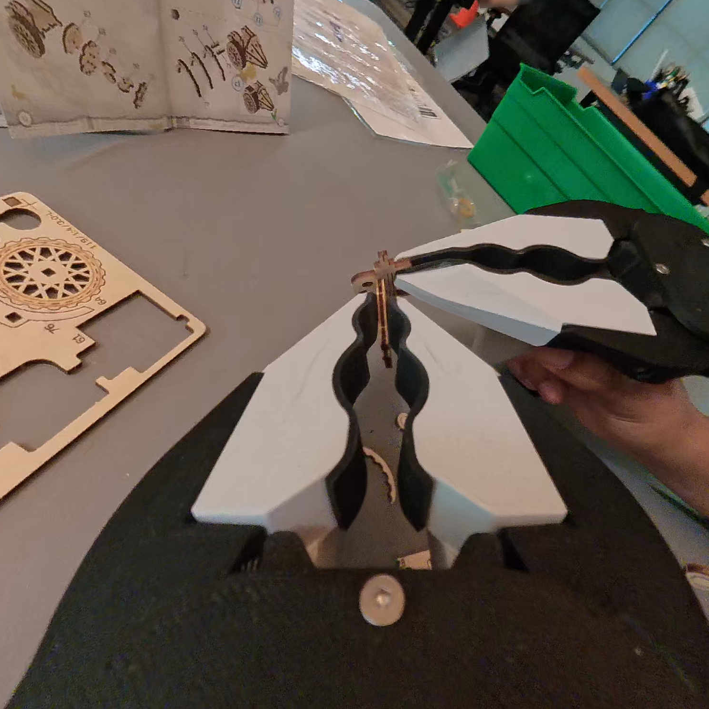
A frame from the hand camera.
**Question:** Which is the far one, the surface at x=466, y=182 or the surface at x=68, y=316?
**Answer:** The surface at x=466, y=182.

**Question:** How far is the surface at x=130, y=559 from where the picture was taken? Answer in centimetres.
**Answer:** Roughly 6.3 centimeters.

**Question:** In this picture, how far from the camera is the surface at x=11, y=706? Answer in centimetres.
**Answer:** Roughly 5.2 centimeters.

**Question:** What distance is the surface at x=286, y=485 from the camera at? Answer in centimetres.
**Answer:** Roughly 7.1 centimeters.

